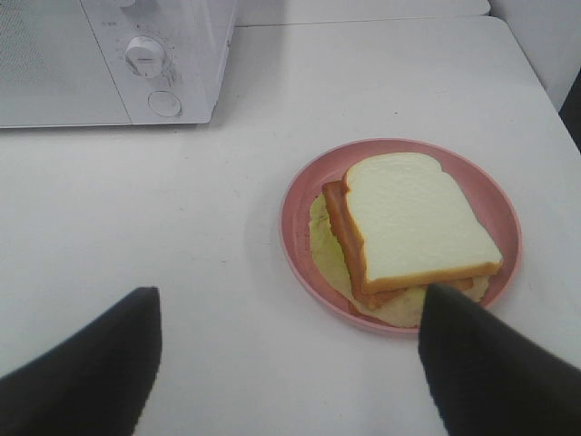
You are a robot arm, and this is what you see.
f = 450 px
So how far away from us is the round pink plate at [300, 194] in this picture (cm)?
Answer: ~43.6 cm
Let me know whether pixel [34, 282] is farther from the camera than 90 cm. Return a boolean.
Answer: false
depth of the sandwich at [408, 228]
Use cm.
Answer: ~36.5 cm
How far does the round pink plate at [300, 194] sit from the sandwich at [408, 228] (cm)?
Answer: ~11.5 cm
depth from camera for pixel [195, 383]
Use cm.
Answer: ~35.0 cm
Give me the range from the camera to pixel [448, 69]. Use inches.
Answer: ~23.3 in
